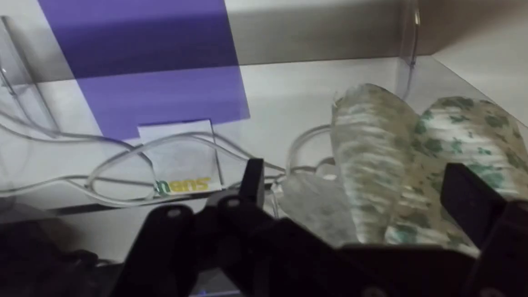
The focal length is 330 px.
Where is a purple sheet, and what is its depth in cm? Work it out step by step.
Location: (138, 20)
Endpoints: (65, 55), (229, 27)
Size in the image = √((229 − 65)² + (55 − 27)²) = 166 px
Physical size ≈ 25.7 cm
Distance = focal length × physical size ÷ size in the image = 330 × 25.7 ÷ 166 = 51.1 cm
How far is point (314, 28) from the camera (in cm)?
54.0
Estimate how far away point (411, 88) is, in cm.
55.7
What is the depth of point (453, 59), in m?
0.595
